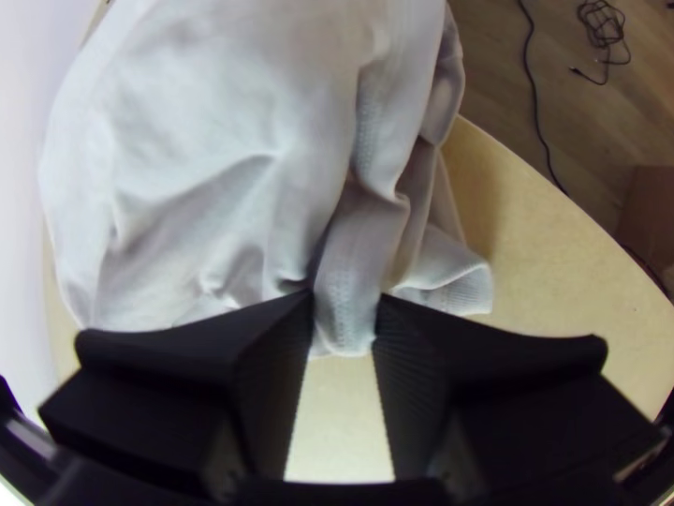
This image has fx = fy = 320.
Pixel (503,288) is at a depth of 12.4 cm.
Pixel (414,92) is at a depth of 8.5 cm.
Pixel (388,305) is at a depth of 8.8 cm.
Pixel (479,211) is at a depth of 11.9 cm.
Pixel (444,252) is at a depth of 10.8 cm.
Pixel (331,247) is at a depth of 9.8 cm.
